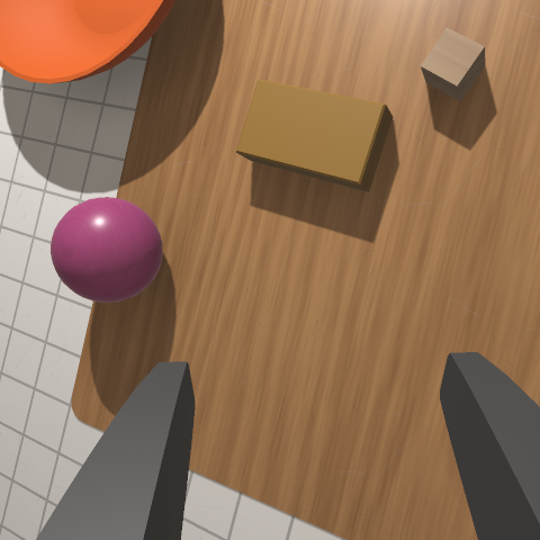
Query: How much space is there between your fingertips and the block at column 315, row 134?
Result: 18.1cm
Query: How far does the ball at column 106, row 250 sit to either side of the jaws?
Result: left by 10.9cm
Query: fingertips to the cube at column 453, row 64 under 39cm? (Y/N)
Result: Y
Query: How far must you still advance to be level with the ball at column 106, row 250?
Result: 15.1cm
